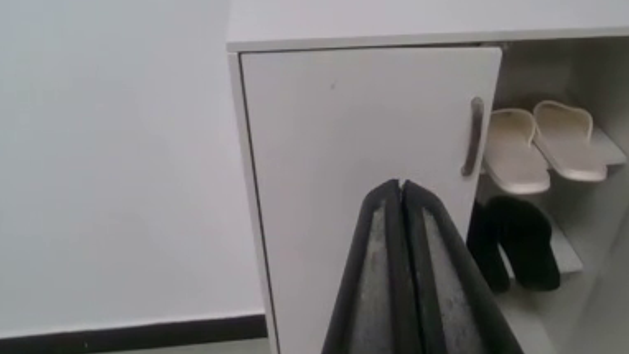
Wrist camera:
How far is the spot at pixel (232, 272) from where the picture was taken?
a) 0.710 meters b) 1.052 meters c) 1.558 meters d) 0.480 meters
b
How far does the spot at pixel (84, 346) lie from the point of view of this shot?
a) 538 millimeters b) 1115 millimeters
b
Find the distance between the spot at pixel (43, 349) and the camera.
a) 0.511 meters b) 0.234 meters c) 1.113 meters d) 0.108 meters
c
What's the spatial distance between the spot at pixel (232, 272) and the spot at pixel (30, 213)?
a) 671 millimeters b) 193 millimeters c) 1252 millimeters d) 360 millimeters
d
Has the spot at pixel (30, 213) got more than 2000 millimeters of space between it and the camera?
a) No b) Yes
a
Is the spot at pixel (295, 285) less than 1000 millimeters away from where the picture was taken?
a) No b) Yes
b
